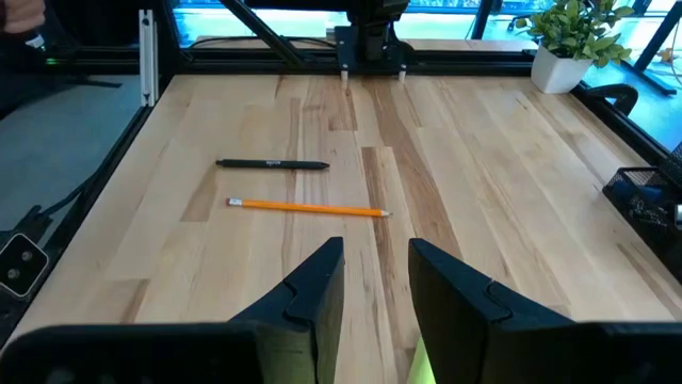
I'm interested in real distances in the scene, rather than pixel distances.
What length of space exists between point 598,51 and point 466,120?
0.770 feet

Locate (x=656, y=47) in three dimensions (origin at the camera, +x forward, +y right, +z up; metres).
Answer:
(2.933, 2.656, 1.250)

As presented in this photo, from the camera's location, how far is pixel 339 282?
0.086 m

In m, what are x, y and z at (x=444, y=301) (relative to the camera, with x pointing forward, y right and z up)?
(0.076, 0.021, -0.024)

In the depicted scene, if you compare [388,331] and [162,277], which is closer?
[388,331]

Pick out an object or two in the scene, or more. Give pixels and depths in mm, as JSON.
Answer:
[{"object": "potted plant", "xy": [566, 43], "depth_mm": 542}]

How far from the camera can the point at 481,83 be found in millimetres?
644

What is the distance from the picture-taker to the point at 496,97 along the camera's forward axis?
61.0 centimetres

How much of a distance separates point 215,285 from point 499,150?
0.411m

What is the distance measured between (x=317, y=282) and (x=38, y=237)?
1.217 ft

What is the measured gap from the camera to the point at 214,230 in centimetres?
37.0

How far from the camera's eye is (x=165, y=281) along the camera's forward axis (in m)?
0.323

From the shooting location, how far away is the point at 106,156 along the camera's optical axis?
449mm

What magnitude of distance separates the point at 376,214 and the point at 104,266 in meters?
0.281

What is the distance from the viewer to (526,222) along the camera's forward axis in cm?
39.9

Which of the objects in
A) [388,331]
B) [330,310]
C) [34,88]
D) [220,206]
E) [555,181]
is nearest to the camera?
[330,310]

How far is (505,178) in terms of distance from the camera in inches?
17.78

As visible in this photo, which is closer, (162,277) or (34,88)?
(162,277)
